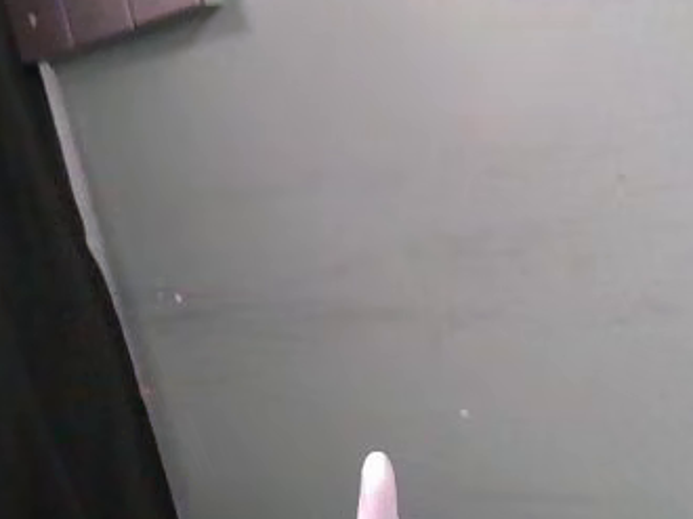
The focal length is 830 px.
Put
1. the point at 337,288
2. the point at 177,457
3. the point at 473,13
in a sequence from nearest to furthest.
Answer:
1. the point at 473,13
2. the point at 337,288
3. the point at 177,457

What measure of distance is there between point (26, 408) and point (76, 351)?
0.288 ft

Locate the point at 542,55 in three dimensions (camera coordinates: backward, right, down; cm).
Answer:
(-69.8, 16.5, -17.2)

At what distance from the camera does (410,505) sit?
87.7 centimetres

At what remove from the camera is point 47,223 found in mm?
934

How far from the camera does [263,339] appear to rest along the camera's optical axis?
90.9 cm

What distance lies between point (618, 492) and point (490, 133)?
1.150ft

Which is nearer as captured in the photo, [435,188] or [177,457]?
[435,188]

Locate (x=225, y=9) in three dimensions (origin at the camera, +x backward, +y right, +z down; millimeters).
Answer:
(-821, -121, -251)

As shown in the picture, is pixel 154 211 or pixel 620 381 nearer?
pixel 620 381

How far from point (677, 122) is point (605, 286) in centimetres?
15.1

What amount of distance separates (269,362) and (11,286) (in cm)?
30.9

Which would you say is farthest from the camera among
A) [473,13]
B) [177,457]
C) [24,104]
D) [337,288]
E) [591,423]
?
[177,457]

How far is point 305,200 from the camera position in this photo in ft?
2.75

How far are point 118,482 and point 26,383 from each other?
0.528ft

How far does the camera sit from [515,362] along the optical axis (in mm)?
782

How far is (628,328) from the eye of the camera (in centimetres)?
72.6

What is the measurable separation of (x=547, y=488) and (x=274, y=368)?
310mm

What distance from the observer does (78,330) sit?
0.95 metres

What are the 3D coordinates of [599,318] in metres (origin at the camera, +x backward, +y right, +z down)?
(-0.735, 0.222, 0.052)

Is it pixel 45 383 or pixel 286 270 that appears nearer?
pixel 286 270

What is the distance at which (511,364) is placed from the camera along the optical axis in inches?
30.88

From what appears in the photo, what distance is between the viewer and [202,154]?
2.891 feet
